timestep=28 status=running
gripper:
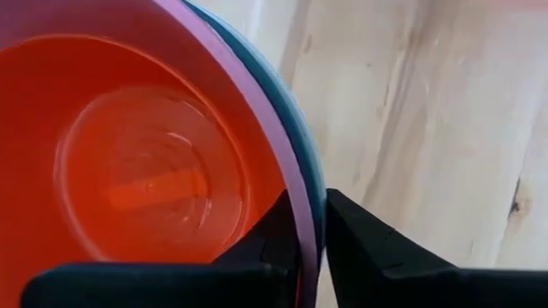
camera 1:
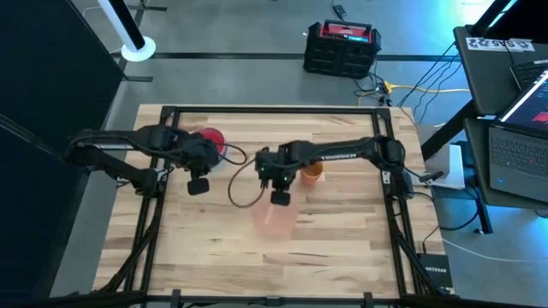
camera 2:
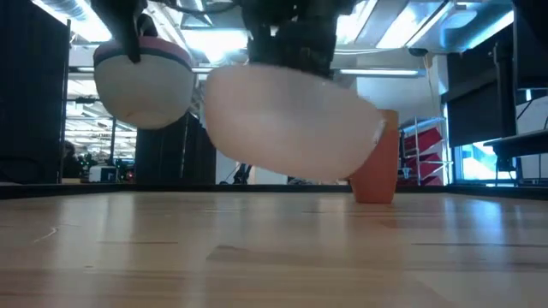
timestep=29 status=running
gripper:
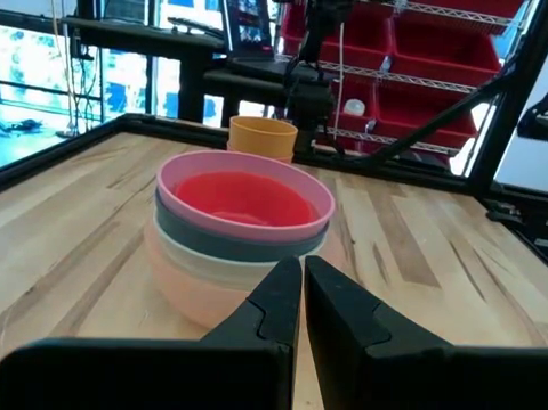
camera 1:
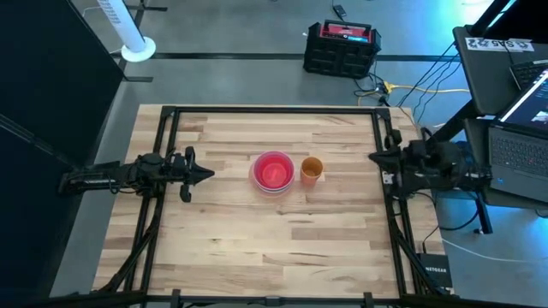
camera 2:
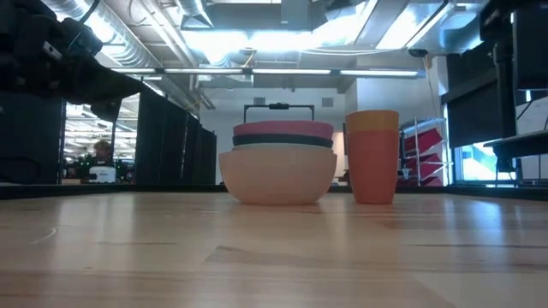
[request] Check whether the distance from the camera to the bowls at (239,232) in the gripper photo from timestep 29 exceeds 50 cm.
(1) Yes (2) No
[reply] (2) No
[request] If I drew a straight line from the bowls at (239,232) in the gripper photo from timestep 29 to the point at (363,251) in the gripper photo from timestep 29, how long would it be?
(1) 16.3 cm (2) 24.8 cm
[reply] (2) 24.8 cm
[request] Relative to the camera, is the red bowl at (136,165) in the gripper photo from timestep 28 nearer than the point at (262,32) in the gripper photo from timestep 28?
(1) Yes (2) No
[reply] (1) Yes
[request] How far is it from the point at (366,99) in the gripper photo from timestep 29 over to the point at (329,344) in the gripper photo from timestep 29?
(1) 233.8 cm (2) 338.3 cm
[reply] (1) 233.8 cm
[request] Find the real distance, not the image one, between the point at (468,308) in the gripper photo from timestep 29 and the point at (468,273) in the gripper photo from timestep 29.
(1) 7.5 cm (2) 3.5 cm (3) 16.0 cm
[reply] (1) 7.5 cm
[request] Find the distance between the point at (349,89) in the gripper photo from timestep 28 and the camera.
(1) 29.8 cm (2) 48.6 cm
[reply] (1) 29.8 cm
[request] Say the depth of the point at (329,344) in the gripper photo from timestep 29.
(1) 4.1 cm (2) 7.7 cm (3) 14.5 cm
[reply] (2) 7.7 cm
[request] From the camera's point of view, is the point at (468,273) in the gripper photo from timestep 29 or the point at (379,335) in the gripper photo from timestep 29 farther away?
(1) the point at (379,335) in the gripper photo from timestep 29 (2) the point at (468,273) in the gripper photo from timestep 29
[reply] (2) the point at (468,273) in the gripper photo from timestep 29
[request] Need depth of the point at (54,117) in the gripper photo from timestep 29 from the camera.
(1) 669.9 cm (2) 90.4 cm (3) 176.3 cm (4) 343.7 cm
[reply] (4) 343.7 cm
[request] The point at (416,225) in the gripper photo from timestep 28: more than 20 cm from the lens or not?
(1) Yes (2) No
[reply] (1) Yes
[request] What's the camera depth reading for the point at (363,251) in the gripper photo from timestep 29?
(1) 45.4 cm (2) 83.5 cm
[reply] (1) 45.4 cm
